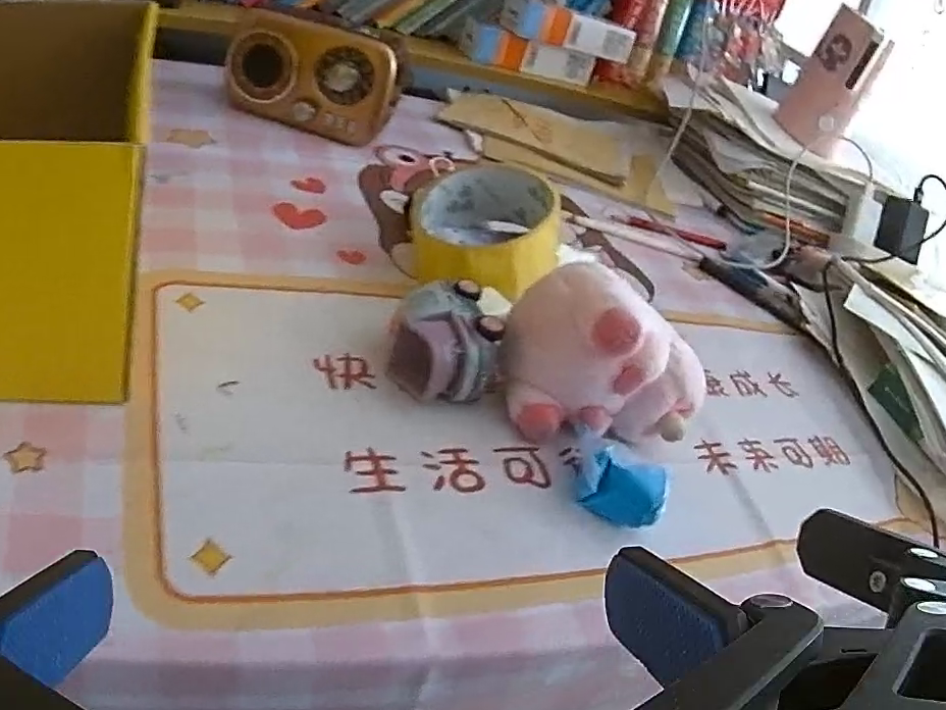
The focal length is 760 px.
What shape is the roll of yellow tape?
It is a round ring with a hollow center.
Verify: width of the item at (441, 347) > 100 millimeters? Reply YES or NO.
NO
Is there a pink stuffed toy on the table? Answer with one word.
Yes
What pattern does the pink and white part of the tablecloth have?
It has a checked pattern of pink and white squares.
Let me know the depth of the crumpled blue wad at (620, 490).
317 millimeters
